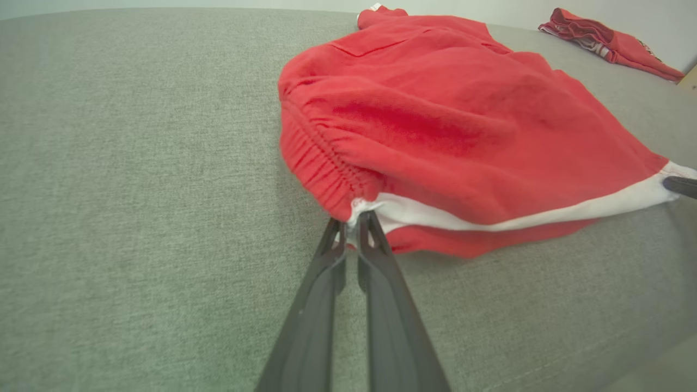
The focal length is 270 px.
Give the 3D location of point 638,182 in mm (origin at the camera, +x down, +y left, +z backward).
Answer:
(-19, -219, -189)

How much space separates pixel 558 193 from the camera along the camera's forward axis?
164 millimetres

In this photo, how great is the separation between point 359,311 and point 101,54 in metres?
0.289

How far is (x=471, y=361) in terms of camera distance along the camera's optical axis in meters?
0.121

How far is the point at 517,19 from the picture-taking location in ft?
2.087

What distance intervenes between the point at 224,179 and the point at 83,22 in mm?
285

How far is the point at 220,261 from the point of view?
12.5 cm

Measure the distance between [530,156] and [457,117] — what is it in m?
0.071

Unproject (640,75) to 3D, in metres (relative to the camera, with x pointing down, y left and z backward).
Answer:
(-0.203, -0.450, -0.378)

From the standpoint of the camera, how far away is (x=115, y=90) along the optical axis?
0.179 m

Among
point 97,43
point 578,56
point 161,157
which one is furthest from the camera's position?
point 578,56

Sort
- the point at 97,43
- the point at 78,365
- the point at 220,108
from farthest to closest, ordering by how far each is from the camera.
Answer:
1. the point at 97,43
2. the point at 220,108
3. the point at 78,365

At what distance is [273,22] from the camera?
28.7 cm

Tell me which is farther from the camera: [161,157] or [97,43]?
[97,43]

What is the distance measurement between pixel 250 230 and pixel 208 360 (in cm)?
5.9

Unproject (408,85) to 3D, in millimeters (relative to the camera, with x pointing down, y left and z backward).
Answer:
(-75, -37, -163)

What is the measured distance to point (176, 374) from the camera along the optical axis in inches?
3.90

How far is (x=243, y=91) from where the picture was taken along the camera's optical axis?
193 mm

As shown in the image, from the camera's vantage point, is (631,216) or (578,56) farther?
(578,56)

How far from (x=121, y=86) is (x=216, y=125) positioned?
85 millimetres

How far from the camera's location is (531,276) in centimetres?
14.8

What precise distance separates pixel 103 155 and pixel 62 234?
0.050 metres

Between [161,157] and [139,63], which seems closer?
[161,157]
